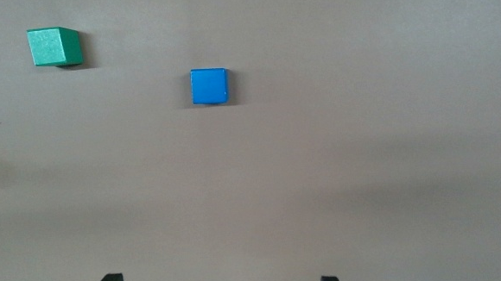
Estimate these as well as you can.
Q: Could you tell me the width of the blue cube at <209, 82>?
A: 5.3 centimeters.
